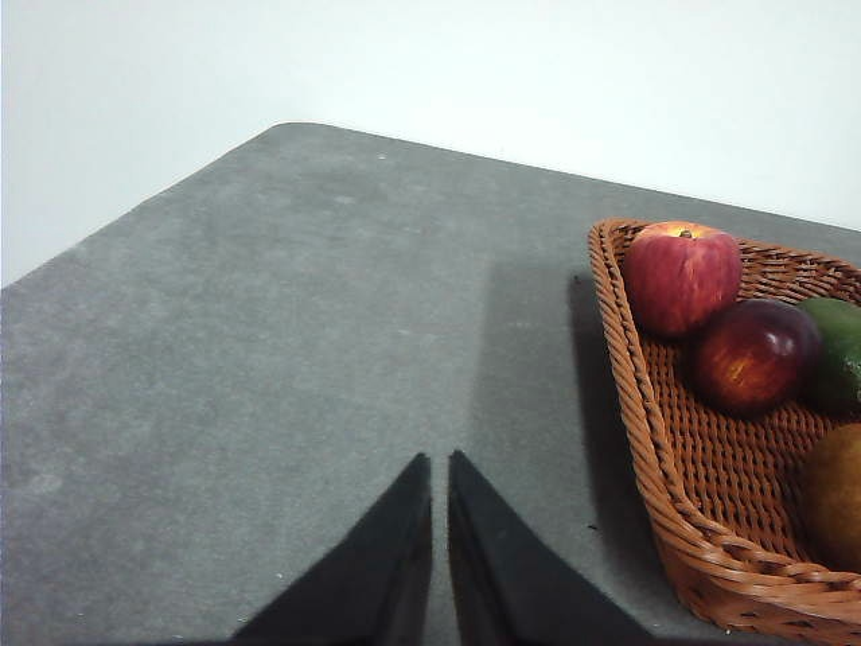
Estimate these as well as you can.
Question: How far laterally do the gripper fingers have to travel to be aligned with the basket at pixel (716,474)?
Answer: 13.4 centimetres to the right

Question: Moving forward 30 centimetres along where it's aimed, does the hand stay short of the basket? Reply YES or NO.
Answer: NO

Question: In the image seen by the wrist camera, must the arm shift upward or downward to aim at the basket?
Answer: down

